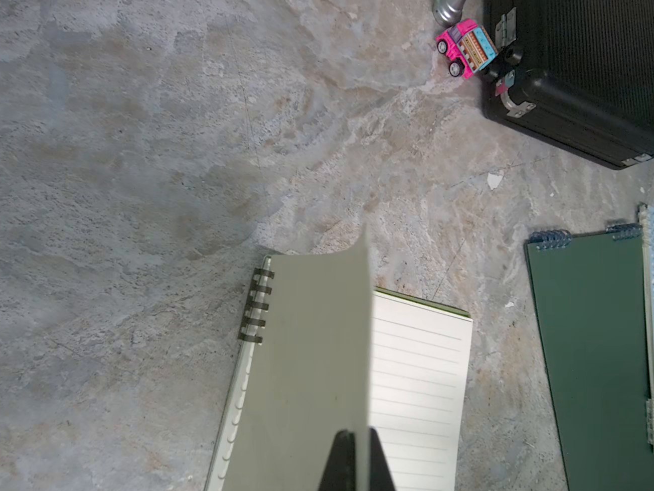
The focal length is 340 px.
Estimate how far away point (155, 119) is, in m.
0.222
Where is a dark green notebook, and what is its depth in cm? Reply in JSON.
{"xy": [584, 271], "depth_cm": 35.7}
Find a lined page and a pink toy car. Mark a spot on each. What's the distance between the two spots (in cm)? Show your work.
Lined page: pixel (420, 336), depth: about 27.3 cm
Pink toy car: pixel (464, 43), depth: about 30.2 cm
Difference in the image plane: about 24.3 cm
Depth difference = 30.2 - 27.3 = 2.9 cm
Total distance = sqrt(difference in the image plane^2 + depth difference^2) = sqrt(24.3^2 + 2.9^2) = 24.5 cm
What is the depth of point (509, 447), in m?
0.294
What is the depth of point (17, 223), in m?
0.187
